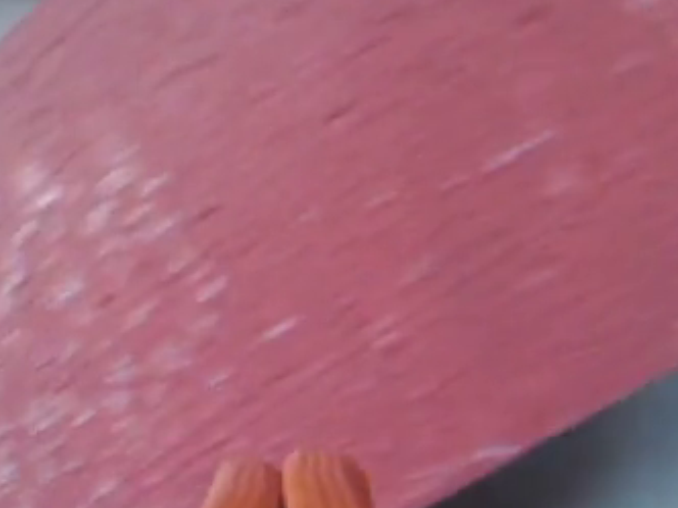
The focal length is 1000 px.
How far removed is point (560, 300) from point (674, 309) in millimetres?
17

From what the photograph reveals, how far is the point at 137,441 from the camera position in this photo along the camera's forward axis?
181 mm

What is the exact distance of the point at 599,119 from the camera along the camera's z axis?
0.518 ft

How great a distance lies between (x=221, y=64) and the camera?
0.173m

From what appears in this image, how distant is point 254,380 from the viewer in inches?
6.84

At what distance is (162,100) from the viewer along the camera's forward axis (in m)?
0.176

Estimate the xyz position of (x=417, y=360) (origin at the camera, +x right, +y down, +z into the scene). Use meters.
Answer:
(0.013, 0.018, 0.166)

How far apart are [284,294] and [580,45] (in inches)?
2.45

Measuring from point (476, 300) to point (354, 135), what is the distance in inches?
1.33

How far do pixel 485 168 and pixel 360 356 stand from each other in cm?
3.7

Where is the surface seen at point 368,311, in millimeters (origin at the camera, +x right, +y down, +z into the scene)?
(5, 10, 168)

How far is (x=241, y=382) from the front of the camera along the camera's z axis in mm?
175

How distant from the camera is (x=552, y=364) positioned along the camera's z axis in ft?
0.526

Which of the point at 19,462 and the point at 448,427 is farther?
the point at 19,462

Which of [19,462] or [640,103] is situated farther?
[19,462]

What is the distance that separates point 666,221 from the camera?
156 mm

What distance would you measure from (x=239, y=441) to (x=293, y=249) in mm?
35

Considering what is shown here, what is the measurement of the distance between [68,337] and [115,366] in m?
0.011

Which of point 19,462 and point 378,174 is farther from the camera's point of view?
point 19,462

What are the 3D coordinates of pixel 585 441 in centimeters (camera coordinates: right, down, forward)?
(5.9, 4.5, 24.5)

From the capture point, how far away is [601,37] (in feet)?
0.517
